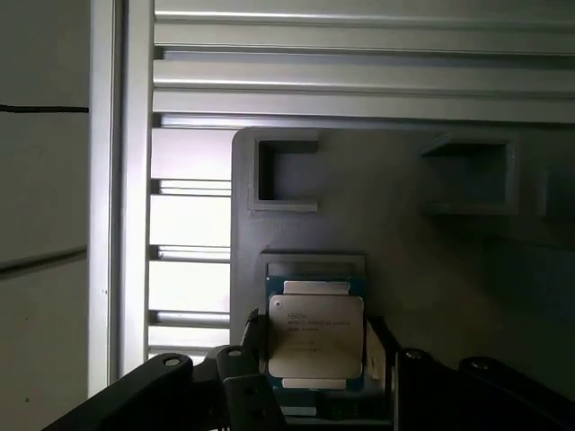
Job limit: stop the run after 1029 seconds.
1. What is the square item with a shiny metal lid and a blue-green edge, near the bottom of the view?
It is a computer processor chip.
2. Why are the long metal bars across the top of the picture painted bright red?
They aren't red; the bars across the top are silver-grey.
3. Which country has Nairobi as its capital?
Kenya
4. i need the depth for the point at [549, 175]
7.7 inches
5. From where the camera stands, is the cpu at [314, 337] or the point at [195, 342] closer?
The cpu at [314, 337]
6. Which is the more faraway one, the grey plastic tray at [413, 270] or the point at [75, 19]?
The point at [75, 19]
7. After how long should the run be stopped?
The run should be stopped after 1029 seconds.
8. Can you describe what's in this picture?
A black gripper is at a computer processor in a dark grey tray with recessed slots, which rests on a ribbed silver metal surface.
